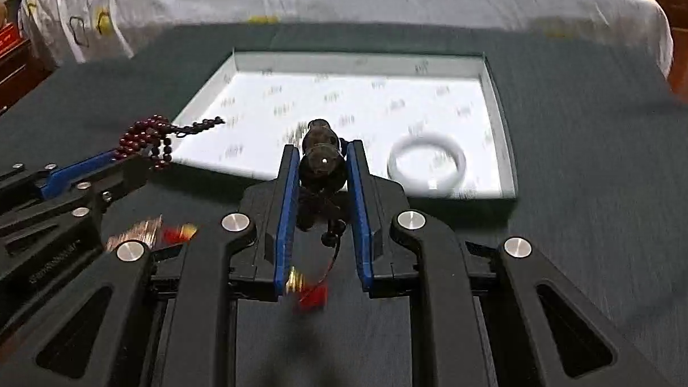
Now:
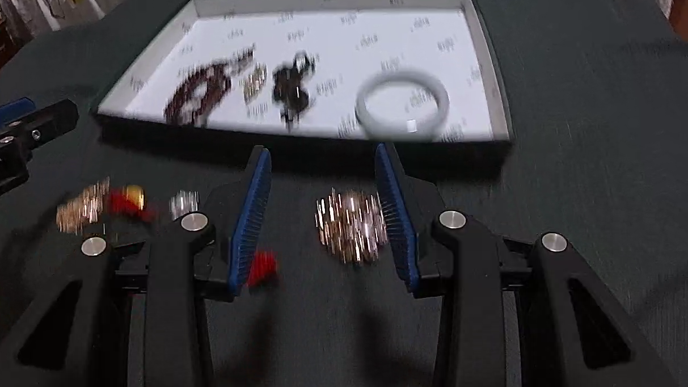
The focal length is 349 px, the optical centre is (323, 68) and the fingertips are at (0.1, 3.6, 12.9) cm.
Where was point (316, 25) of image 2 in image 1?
[350, 88]
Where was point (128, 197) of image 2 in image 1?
[182, 234]
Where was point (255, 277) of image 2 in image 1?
[308, 304]
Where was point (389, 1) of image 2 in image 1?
[415, 69]
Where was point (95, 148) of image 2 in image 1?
[143, 187]
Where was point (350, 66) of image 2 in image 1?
[381, 128]
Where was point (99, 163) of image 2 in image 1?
[148, 201]
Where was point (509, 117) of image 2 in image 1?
[516, 176]
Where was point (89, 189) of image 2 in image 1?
[140, 224]
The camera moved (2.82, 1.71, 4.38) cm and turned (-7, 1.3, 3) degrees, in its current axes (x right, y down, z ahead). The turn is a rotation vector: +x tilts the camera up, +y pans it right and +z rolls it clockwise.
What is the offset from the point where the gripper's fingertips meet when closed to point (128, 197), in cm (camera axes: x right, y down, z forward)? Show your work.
In image 1: (182, 234)
Lens distortion: too large to triangulate
Estimated depth ≈ 20.7 cm
Right of the camera ≈ -13.9 cm
Down from the camera ≈ 9.1 cm
Offset = (right, down, depth) − fingertips = (-13.9, 9.1, 20.7) − (0.1, 3.6, 12.9) = (-14.0, 5.5, 7.8) cm
Between the fingers? no
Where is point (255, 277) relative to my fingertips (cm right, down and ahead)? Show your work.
In image 1: (308, 304)
Lens distortion: too large to triangulate
Estimated depth ≈ 15.7 cm
Right of the camera ≈ -3.6 cm
Down from the camera ≈ 11.0 cm
Offset = (right, down, depth) − fingertips = (-3.6, 11.0, 15.7) − (0.1, 3.6, 12.9) = (-3.7, 7.4, 2.8) cm
Between the fingers? no
